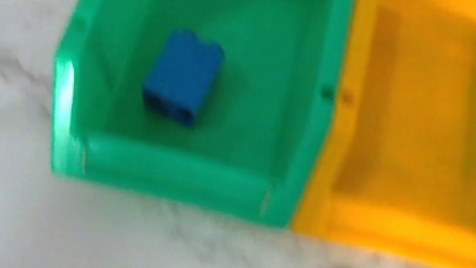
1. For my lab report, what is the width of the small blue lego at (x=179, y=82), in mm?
32 millimetres
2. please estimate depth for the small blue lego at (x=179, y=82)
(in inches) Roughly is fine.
10 inches
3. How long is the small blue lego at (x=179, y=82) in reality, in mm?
45 millimetres
